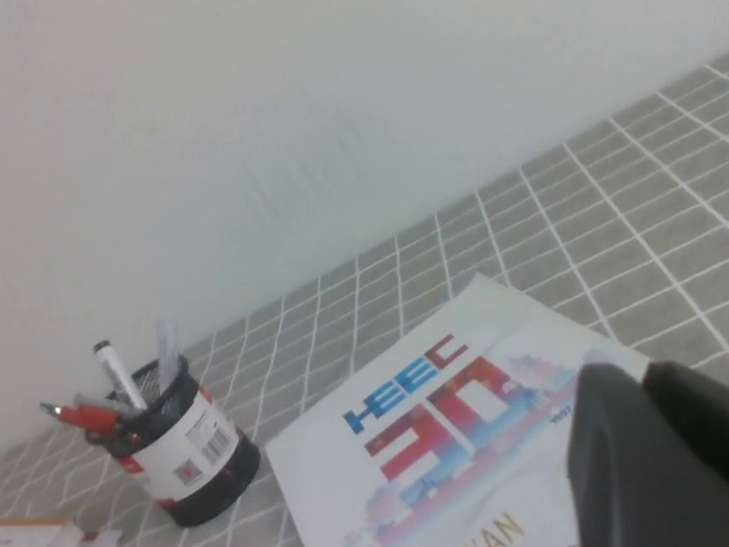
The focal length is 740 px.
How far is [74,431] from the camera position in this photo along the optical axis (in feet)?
2.819

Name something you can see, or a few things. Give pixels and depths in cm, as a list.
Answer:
- holder (184, 457): 52.2 cm
- HEEC catalogue (454, 450): 42.1 cm

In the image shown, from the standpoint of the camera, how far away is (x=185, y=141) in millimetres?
767

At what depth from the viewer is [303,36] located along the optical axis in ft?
2.357

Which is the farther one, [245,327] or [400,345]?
[245,327]

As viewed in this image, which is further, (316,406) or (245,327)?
(245,327)

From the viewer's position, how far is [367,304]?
27.58 inches

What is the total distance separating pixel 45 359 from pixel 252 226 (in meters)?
0.313

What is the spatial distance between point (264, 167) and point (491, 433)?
1.486 feet

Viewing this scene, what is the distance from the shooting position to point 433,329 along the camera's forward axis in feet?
1.783

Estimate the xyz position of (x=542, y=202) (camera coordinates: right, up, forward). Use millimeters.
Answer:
(159, 63, 668)

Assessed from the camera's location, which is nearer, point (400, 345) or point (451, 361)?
point (451, 361)

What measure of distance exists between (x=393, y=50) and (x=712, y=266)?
38.6cm

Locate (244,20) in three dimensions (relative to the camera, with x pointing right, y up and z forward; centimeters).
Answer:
(-11.5, 24.2, 71.2)

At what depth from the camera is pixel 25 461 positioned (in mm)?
865

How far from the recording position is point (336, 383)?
603mm

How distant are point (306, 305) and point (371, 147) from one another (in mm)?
180

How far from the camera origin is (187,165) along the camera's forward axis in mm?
780
